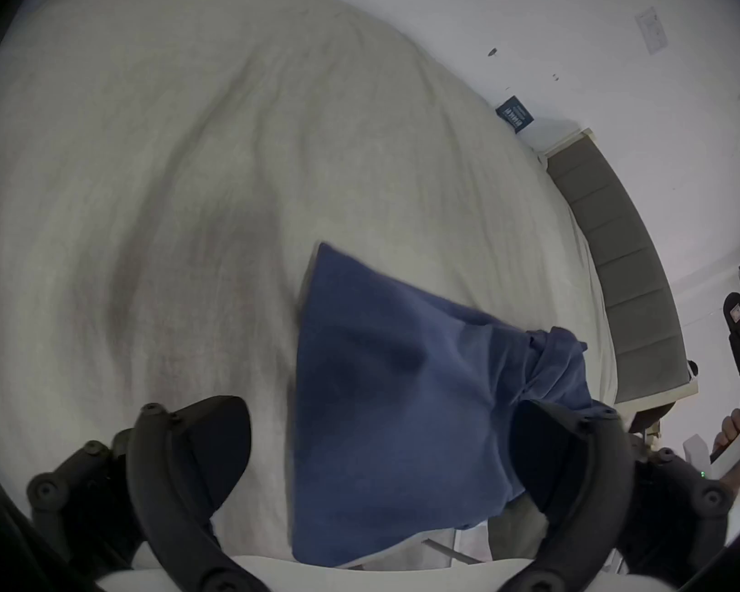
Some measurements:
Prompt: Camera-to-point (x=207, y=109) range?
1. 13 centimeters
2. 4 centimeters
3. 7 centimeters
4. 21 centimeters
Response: 1. 13 centimeters

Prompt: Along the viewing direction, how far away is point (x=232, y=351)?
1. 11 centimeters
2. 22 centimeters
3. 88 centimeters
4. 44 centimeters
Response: 1. 11 centimeters

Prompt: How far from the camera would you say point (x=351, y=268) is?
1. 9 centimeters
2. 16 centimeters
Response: 2. 16 centimeters

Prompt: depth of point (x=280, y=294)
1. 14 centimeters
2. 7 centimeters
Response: 1. 14 centimeters

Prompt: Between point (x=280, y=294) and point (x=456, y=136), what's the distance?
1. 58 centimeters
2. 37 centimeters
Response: 2. 37 centimeters

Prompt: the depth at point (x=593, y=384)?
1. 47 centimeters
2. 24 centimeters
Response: 1. 47 centimeters

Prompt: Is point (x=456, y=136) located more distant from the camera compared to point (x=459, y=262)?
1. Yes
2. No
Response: 1. Yes

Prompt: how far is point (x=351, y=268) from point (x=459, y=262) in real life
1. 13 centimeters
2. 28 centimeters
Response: 1. 13 centimeters

